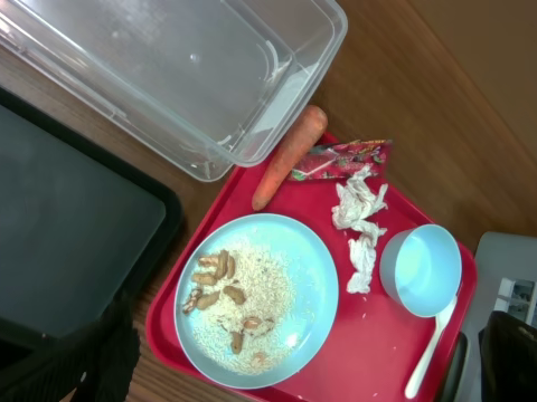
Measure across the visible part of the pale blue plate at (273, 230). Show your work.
True size ≈ 18.1 cm
Opposite edges: (175, 301), (337, 301)
Size in the image = 337 - 175 = 162 px
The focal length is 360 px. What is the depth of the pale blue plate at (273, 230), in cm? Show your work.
Distance = focal length × true size / size in the image = 360 × 18.1 / 162 = 40.2 cm
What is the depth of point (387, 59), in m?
0.51
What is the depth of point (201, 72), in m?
0.38
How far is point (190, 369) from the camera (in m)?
0.35
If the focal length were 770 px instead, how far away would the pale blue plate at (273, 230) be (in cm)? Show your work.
Distance = focal length × true size / size in the image = 770 × 18.1 / 162 = 86.0 cm
